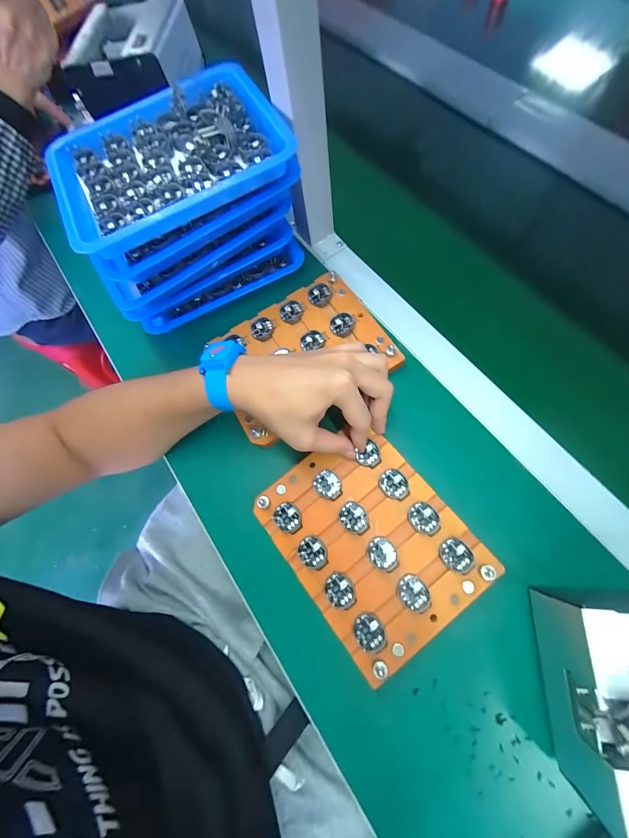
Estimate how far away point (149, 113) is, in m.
0.303
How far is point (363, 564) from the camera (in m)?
0.291
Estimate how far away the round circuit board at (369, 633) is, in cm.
27.7
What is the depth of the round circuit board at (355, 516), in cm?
30.8
